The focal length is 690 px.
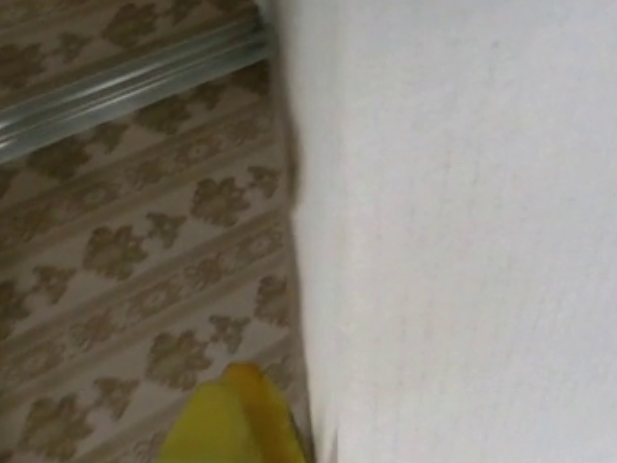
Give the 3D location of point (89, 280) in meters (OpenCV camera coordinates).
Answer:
(-0.237, 0.053, 0.748)

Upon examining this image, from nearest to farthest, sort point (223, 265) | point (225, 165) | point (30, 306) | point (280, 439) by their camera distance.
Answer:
point (280, 439) → point (30, 306) → point (223, 265) → point (225, 165)

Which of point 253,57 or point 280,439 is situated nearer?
point 280,439

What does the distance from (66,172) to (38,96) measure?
0.090 m

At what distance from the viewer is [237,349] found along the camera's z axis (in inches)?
29.40

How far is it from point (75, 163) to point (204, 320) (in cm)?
24.1

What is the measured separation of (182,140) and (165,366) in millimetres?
280

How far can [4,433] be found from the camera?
66.6 centimetres

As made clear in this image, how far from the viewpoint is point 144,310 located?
0.746m

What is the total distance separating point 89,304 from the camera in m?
0.736

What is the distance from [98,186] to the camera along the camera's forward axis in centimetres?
79.7

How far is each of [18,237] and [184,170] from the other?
0.656ft

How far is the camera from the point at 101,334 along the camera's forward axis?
28.59 inches

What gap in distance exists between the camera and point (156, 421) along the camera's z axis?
2.291 feet

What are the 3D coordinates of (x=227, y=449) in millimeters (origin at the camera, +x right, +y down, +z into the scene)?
(-29, 79, 248)

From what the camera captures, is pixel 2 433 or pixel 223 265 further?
pixel 223 265

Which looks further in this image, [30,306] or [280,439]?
[30,306]

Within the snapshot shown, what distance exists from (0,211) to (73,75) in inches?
6.88

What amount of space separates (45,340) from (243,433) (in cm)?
52.3

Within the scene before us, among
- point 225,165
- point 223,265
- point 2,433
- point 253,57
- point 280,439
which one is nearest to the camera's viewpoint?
point 280,439

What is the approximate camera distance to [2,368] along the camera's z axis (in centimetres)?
69.2

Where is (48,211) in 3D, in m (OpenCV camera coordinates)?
(-0.289, -0.022, 0.773)

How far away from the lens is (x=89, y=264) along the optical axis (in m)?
0.756
